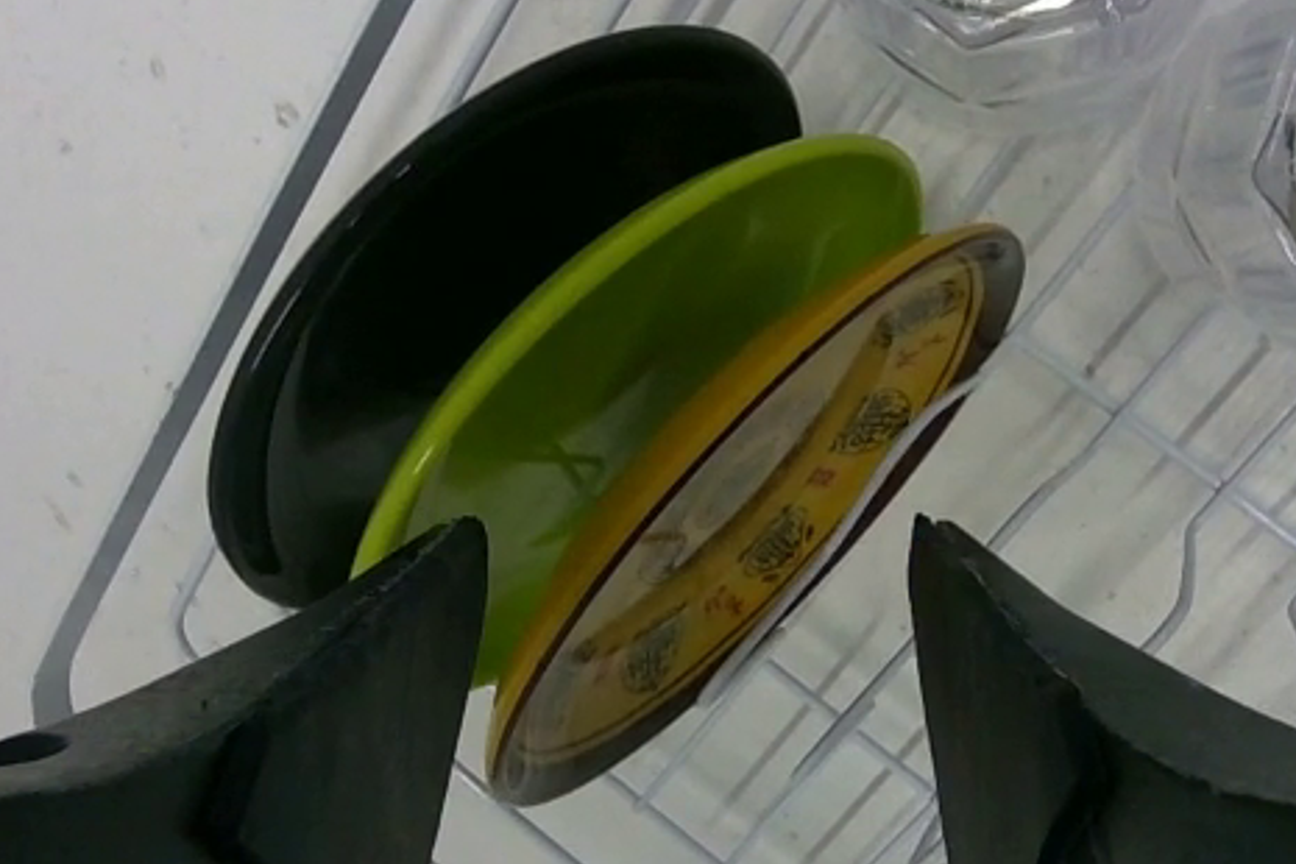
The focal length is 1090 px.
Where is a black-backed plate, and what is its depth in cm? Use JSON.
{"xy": [614, 118], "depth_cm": 18.4}
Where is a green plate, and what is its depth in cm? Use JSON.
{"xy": [553, 408], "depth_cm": 17.4}
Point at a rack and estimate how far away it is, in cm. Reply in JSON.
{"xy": [1227, 494], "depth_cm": 27.2}
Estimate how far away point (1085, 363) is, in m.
0.277
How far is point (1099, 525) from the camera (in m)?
0.284
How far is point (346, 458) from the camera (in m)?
0.188
